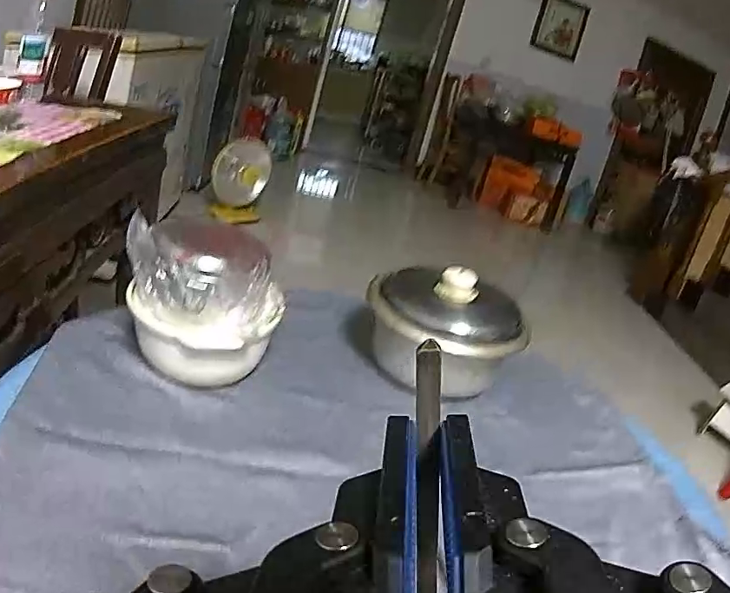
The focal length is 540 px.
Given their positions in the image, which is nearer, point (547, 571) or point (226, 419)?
point (547, 571)

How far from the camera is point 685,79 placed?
14.281 ft

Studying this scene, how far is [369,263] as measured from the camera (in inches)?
104.43

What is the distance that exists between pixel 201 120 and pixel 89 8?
2.933 ft

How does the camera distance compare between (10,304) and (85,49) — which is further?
(85,49)

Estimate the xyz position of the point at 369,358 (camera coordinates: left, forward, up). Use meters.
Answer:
(-0.006, 0.732, -0.085)

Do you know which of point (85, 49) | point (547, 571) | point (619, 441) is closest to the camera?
point (547, 571)

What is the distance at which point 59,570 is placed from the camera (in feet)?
1.07

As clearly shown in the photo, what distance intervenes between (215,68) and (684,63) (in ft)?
14.65

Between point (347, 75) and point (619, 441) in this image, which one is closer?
point (619, 441)

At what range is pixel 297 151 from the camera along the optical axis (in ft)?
14.89

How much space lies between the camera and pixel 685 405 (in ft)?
6.67

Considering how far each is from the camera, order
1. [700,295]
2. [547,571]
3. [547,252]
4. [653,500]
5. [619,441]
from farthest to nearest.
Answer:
[547,252] → [700,295] → [619,441] → [653,500] → [547,571]

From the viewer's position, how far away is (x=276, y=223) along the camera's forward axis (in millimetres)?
2835

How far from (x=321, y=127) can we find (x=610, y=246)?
9.496 feet

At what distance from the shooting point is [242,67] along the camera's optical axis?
321.5cm

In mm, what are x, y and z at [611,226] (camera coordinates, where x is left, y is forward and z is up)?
(-2337, 4663, 675)

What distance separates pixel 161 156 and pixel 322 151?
3953mm

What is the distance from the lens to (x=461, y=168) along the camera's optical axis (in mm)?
4452

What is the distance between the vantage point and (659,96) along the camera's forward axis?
444.1cm

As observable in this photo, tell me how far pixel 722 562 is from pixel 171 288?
0.68m

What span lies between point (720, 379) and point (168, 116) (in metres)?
2.65

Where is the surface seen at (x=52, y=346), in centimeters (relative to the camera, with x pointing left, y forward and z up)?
(37.7, 55.9, -6.0)
